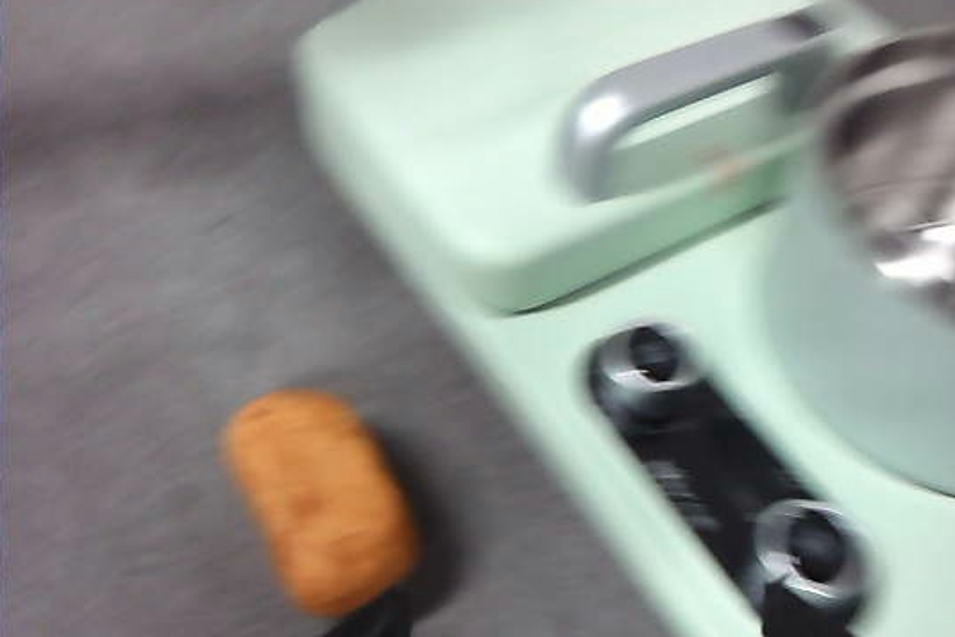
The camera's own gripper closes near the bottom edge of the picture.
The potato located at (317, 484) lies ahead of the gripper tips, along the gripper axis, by 152 millimeters.
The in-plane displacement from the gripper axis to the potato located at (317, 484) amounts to 94 millimeters to the left and 51 millimeters down.
